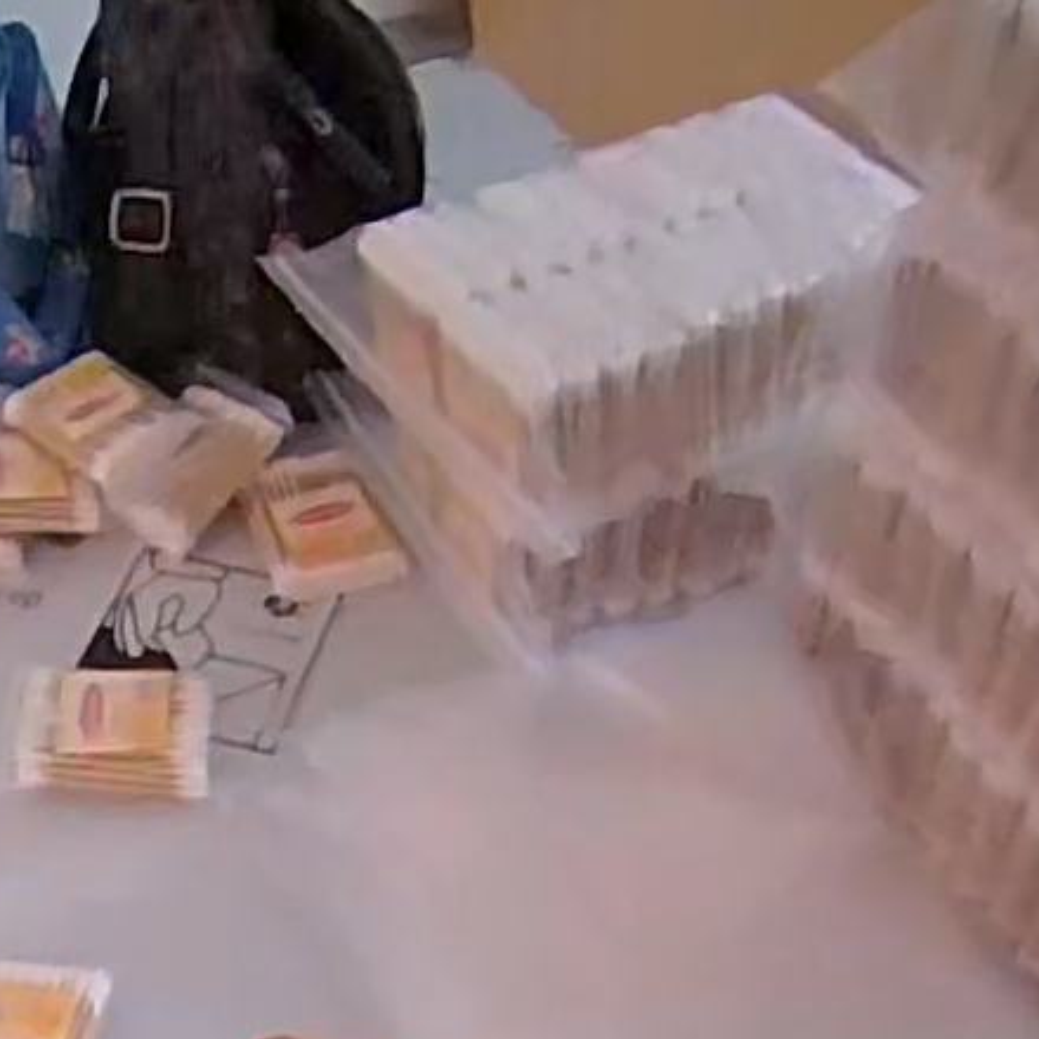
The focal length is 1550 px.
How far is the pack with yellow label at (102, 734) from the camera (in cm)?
61.2
